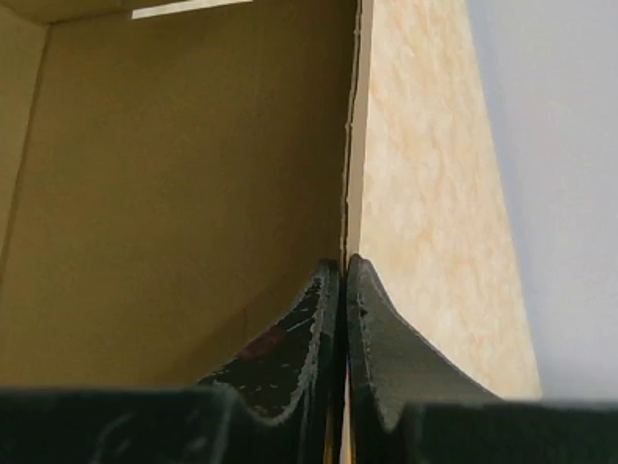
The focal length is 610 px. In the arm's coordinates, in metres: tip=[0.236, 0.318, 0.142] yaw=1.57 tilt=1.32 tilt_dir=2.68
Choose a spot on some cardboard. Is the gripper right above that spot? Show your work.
Cardboard: at (103, 191)
Going straight down, the gripper lands at: (149, 274)
Error right in the picture ≈ -0.001 m
Error up in the picture ≈ 0.027 m
Picture right, in the arm's axes = (cos(yaw), sin(yaw)) = (cos(1.57), sin(1.57)) = (0.001, 1.000)
Picture up, in the arm's axes = (-sin(yaw), cos(yaw)) = (-1.000, 0.001)
Move = error right · picture right + error up · picture up = -0.001 · (0.001, 1.000) + 0.027 · (-1.000, 0.001) = (-0.027, -0.001) m
Target = tip + move = (0.236, 0.318) + (-0.027, -0.001) = (0.209, 0.317) m
Length of the move = √((-0.027)² + (-0.001)²) = 0.027 m
Lined up (within 0.02 m)? 0.027 ≥ 0.02, so no
